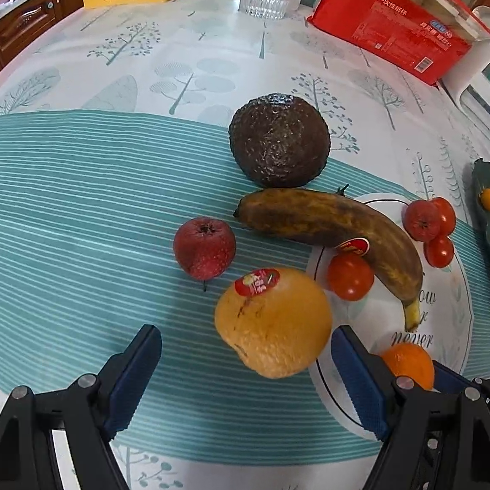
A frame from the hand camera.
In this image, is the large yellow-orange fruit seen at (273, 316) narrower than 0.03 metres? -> no
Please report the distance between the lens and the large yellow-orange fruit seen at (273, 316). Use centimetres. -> ~10.1 centimetres
